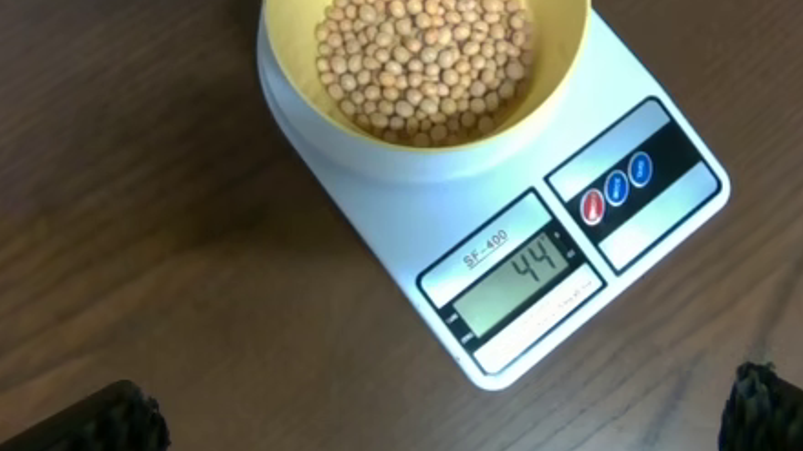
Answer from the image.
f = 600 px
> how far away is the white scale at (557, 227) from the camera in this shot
The white scale lies at roughly 27 centimeters from the camera.
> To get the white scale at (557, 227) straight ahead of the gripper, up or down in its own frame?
To aim directly at the white scale at (557, 227), the end effector must shift, in its own frame, down.
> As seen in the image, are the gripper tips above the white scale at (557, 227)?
No.
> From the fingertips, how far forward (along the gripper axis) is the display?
Only counting the approach direction, the display is forward of the fingertip plane by 14 centimeters.
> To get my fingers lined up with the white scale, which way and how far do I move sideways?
Measured sideways from the fingers, the position of the white scale is 5 centimeters right.
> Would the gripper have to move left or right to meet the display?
In this image, the display sits on the gripper's right.
